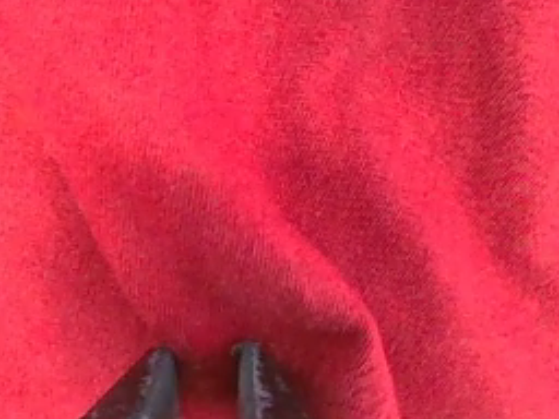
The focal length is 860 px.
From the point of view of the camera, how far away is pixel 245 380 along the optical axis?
0.412 feet

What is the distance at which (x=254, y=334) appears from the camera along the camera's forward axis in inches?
6.11

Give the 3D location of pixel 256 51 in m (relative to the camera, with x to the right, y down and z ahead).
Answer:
(-0.004, -0.025, 0.141)

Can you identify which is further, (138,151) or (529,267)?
(529,267)

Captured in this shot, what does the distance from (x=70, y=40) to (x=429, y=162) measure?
0.066 m

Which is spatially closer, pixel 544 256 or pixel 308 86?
pixel 308 86

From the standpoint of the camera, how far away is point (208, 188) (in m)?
0.141

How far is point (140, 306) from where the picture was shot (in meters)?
0.151

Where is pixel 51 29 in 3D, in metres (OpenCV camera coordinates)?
(-0.034, -0.027, 0.127)

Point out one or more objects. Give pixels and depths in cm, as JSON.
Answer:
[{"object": "red t-shirt", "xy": [219, 138], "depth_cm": 14.2}]

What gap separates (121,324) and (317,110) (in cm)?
5.1

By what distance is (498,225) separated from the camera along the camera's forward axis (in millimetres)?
162

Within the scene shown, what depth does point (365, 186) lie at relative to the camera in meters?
0.153

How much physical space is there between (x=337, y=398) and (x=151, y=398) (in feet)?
0.178

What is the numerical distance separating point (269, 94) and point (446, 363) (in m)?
0.065

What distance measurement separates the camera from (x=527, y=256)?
0.543 feet

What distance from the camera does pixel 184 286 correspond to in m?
0.149
